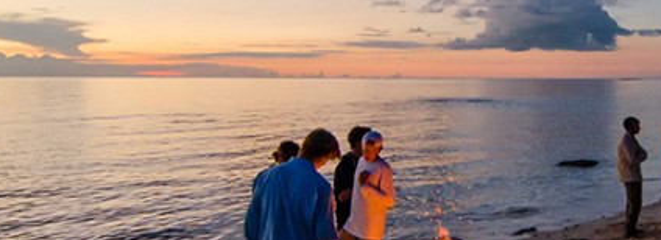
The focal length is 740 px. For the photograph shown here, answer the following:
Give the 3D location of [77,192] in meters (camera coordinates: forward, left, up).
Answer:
(27.02, 8.10, -2.49)

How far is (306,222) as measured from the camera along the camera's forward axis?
6.00m

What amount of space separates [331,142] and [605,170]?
24.3 metres

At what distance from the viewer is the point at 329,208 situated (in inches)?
237

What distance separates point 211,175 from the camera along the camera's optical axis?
3071cm

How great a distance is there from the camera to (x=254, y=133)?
179ft

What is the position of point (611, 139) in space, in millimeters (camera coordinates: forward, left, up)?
(42825, -17020, -1070)

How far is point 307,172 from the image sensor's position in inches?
237

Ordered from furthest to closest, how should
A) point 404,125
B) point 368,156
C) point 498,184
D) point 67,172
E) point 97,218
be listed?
point 404,125
point 67,172
point 498,184
point 97,218
point 368,156

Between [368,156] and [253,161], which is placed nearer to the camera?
[368,156]

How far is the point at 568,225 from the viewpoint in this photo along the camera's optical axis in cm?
1662

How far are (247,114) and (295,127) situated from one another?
58.1ft

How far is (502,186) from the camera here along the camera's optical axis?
985 inches

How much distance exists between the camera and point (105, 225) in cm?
2038

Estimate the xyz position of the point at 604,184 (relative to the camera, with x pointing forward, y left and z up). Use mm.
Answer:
(23882, -9239, -2154)

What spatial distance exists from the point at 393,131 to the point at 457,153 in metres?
17.4

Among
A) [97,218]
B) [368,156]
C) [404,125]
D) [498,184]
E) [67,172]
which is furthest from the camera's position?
[404,125]

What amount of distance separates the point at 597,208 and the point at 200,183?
14930 millimetres

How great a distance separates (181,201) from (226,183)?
4290 mm

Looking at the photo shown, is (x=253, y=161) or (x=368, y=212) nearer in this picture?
(x=368, y=212)

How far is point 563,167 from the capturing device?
29563 millimetres

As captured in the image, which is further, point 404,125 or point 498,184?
point 404,125

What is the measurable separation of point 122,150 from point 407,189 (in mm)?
22226
